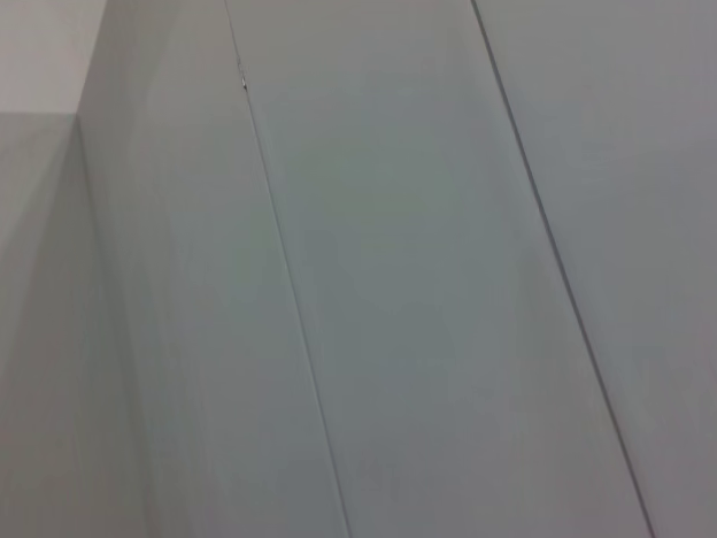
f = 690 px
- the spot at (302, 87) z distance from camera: 68.8 centimetres.
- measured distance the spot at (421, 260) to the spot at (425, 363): 8.4 centimetres.
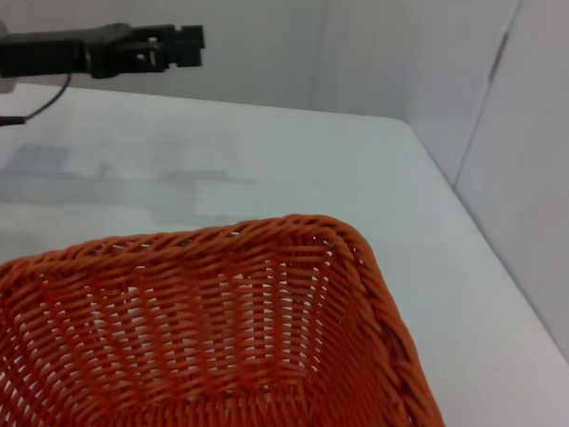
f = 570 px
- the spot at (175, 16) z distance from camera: 83.7 centimetres.
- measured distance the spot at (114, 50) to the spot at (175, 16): 43.0 centimetres.
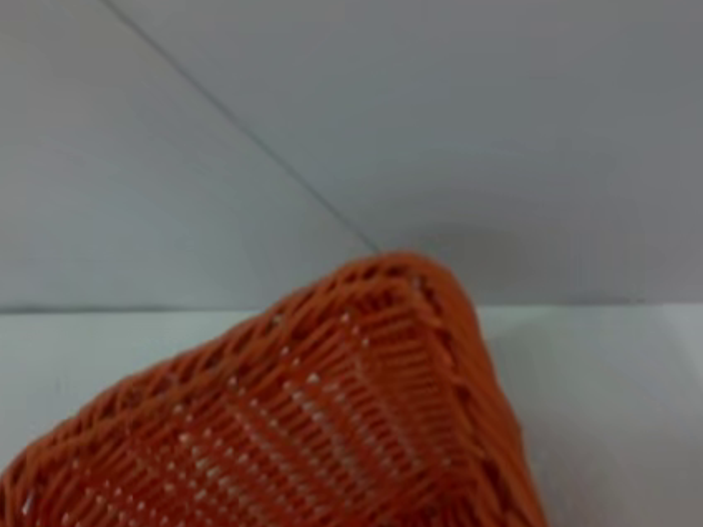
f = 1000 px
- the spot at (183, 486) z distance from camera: 34.7 centimetres.
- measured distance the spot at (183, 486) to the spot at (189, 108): 13.0 centimetres.
